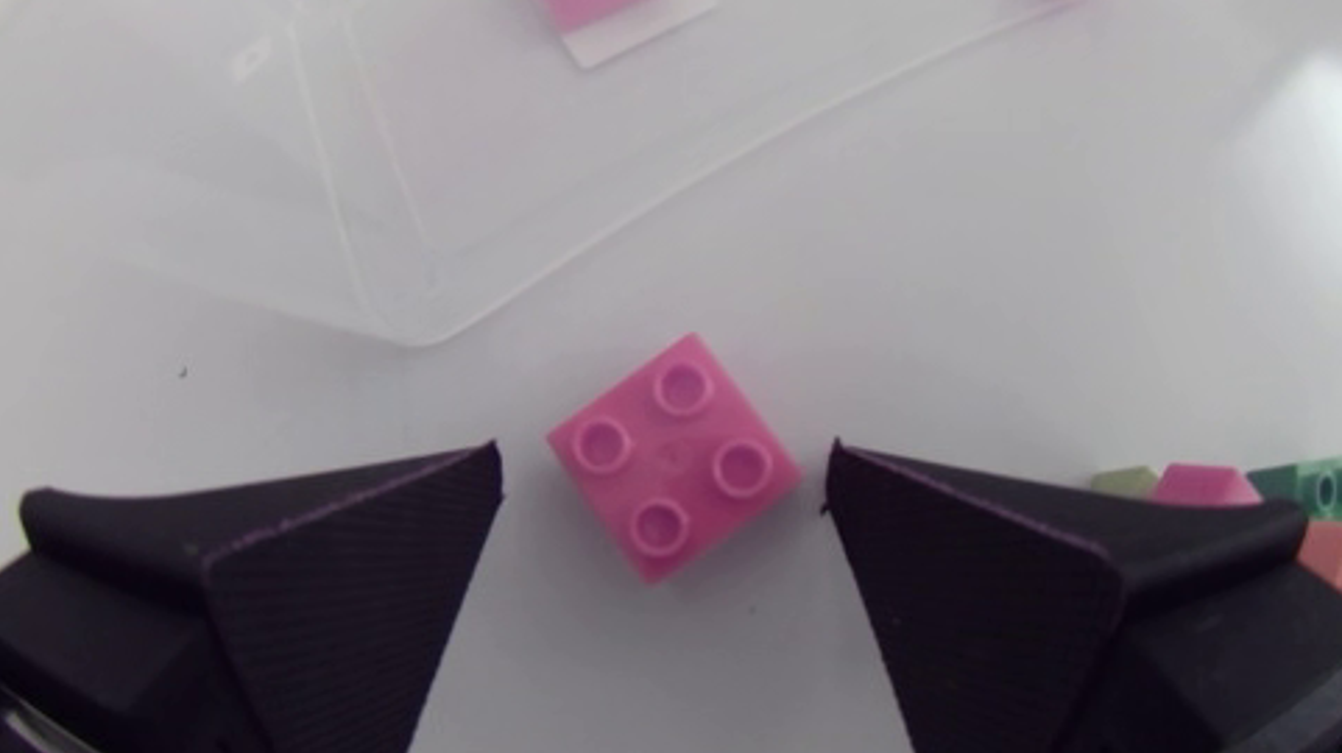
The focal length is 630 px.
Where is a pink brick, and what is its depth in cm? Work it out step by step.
Position in the image: (673, 447)
Endpoints: (595, 515), (750, 405)
Span in the image = sqrt((750 - 595)^2 + (515 - 405)^2) = 190 px
Real span ≈ 3.0 cm
Distance = focal length * real span / span in the image = 630 * 3.0 / 190 = 9.9 cm
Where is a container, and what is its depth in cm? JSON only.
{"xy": [355, 121], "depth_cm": 15.3}
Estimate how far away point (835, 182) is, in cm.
13.2
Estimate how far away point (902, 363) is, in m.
0.118
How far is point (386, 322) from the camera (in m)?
0.133
